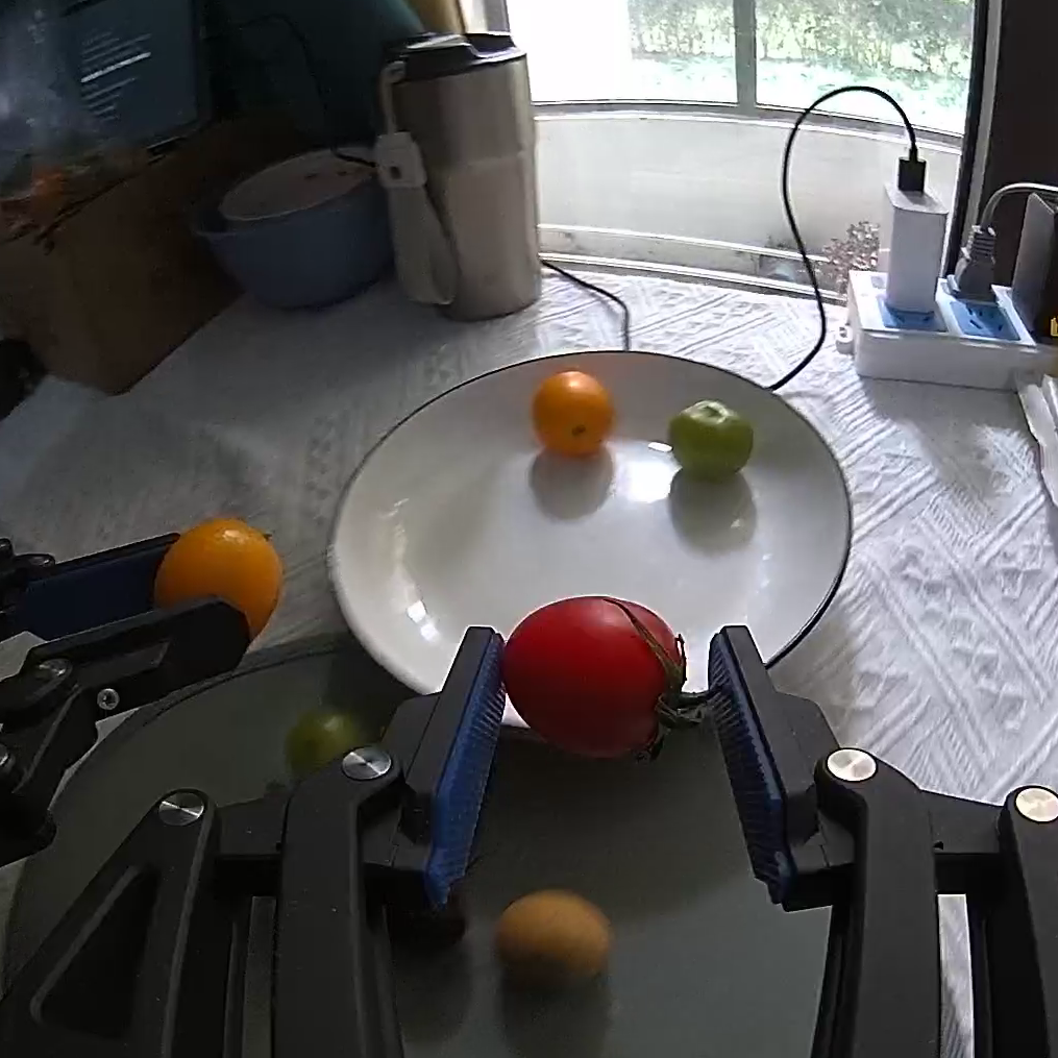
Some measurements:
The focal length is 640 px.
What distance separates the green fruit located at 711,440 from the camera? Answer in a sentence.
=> The range from the camera to the green fruit located at 711,440 is 228 mm.
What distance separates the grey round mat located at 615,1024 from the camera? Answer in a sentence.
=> The range from the camera to the grey round mat located at 615,1024 is 116 mm.
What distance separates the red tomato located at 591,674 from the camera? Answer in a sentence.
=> The range from the camera to the red tomato located at 591,674 is 102 mm.
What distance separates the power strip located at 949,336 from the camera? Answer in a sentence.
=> The range from the camera to the power strip located at 949,336 is 272 mm.
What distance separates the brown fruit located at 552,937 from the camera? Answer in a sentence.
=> The range from the camera to the brown fruit located at 552,937 is 118 mm.
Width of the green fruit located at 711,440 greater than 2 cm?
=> yes
